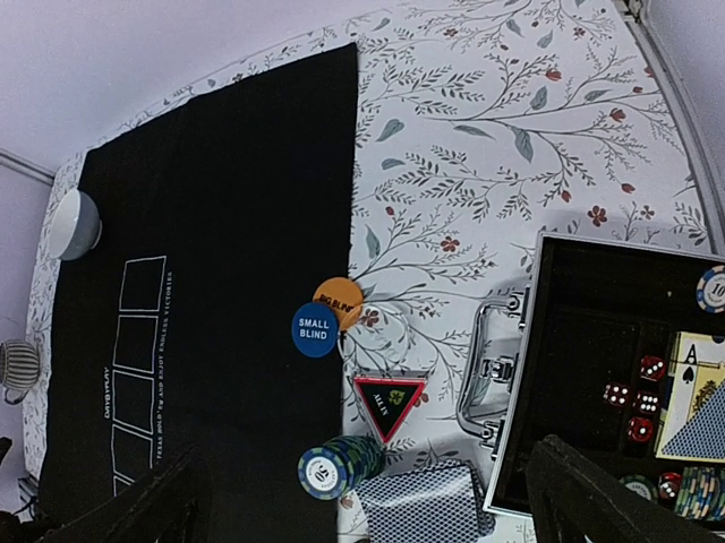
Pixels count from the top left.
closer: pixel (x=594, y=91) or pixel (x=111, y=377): pixel (x=594, y=91)
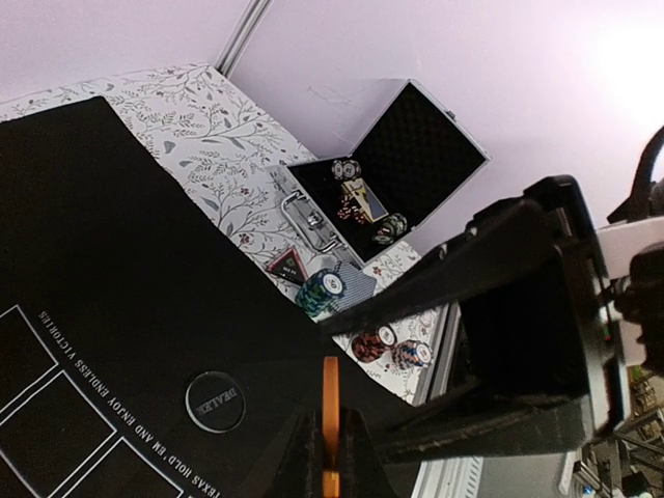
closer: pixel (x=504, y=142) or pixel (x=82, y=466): pixel (x=82, y=466)
